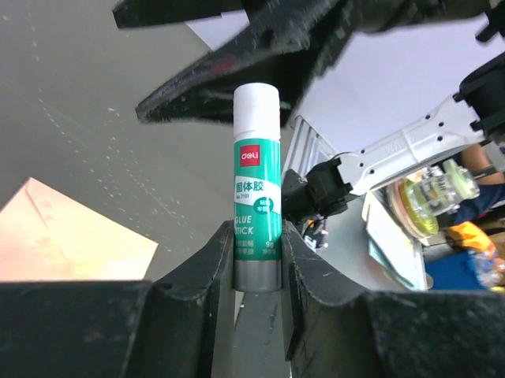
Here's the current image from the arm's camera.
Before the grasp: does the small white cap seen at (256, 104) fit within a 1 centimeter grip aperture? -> No
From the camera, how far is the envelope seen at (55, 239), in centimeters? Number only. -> 32.7
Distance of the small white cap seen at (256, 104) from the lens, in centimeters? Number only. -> 13.0
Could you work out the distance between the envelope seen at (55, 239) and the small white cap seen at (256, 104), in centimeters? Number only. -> 30.6
